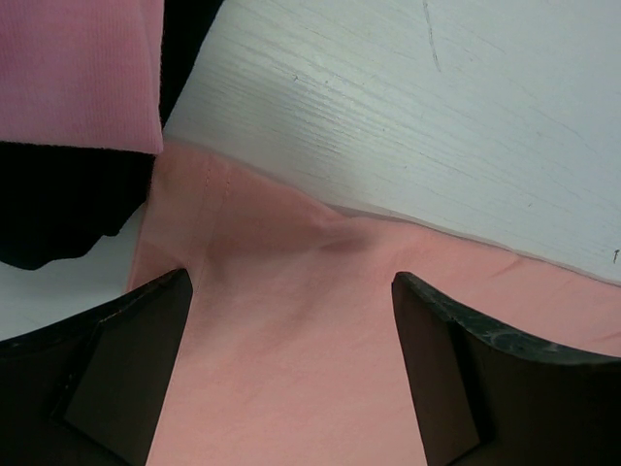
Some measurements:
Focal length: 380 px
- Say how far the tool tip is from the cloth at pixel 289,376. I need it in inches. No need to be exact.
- Measured at the fingertips, my distance to the cloth at pixel 289,376 is 3 in.
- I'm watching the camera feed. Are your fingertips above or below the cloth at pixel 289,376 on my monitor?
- The fingertips appear above the cloth at pixel 289,376 in the picture.
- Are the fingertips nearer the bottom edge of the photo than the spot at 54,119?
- Yes.
